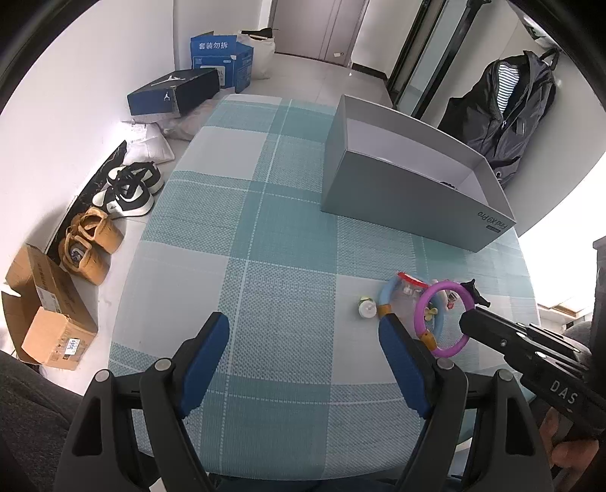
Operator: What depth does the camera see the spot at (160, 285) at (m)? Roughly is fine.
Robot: 0.13 m.
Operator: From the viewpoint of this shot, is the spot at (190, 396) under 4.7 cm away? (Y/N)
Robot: N.
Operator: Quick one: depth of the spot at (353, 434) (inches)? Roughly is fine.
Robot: 4 in.
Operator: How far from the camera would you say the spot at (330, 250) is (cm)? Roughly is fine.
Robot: 17 cm.
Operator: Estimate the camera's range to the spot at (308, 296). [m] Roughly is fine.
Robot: 0.15 m.
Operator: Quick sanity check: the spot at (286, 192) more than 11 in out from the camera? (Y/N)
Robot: N.
